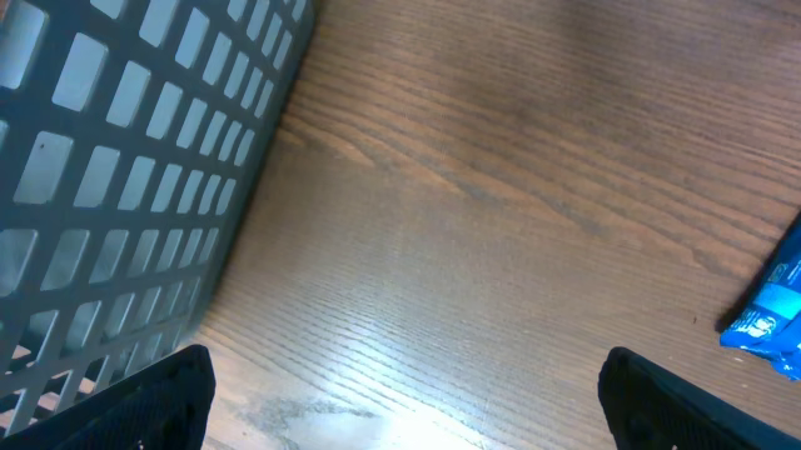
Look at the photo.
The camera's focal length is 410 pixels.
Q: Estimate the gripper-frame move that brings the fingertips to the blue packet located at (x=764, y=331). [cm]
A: Move the gripper 23.8 centimetres right, 10.7 centimetres down and 13.7 centimetres forward.
